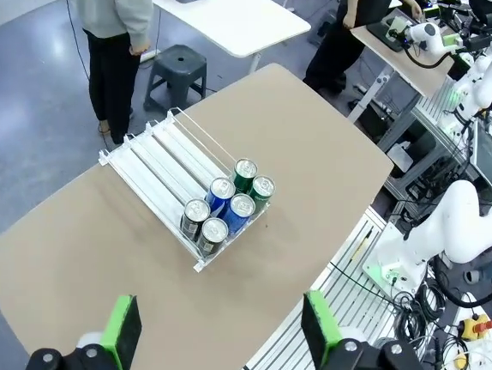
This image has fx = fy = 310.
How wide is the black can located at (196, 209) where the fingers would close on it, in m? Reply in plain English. Something like 0.044 m.
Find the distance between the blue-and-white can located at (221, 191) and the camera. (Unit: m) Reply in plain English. It's 0.623 m away.
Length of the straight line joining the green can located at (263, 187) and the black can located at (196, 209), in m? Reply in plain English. approx 0.150 m
